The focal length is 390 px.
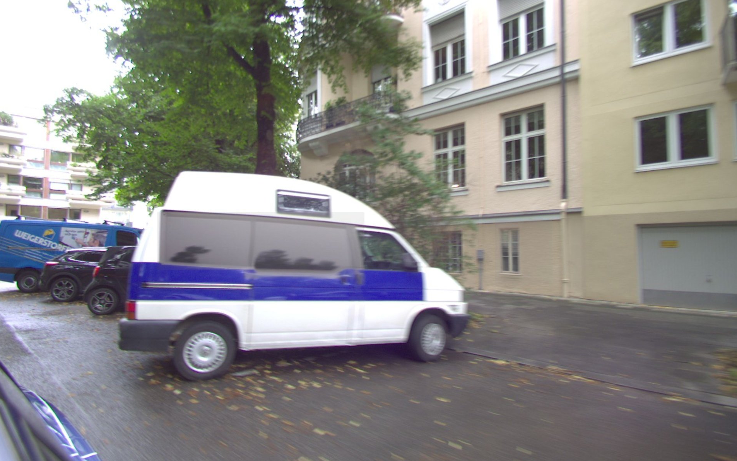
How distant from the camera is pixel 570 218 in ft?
37.0

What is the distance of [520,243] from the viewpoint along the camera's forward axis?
12449 millimetres

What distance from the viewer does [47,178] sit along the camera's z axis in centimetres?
3745

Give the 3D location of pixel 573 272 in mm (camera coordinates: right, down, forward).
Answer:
(5900, 1169, 11198)

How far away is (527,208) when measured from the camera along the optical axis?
40.0 ft

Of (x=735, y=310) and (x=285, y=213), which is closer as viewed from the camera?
(x=285, y=213)

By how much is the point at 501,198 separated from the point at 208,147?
36.8 ft

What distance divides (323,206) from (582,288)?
873 centimetres

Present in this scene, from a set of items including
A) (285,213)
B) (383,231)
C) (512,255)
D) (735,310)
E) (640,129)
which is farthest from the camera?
(512,255)

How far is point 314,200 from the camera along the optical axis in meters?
6.03

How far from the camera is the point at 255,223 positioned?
457 centimetres

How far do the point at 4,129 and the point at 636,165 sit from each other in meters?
47.0

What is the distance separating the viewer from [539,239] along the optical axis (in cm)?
1208

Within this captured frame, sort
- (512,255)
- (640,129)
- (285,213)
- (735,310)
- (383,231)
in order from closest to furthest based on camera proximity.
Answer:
(285,213)
(383,231)
(735,310)
(640,129)
(512,255)

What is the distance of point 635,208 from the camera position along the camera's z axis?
10248 mm

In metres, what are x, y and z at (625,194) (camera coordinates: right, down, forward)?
(6.86, -0.94, 10.40)

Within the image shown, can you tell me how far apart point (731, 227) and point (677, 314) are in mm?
2683

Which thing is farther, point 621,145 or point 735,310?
point 621,145

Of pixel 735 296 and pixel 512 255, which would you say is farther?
pixel 512 255

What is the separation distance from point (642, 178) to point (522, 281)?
13.8ft

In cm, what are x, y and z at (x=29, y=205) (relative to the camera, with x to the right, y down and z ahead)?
(-3246, -235, 3651)

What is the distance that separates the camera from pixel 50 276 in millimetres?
10241

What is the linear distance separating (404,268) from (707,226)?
8750 millimetres
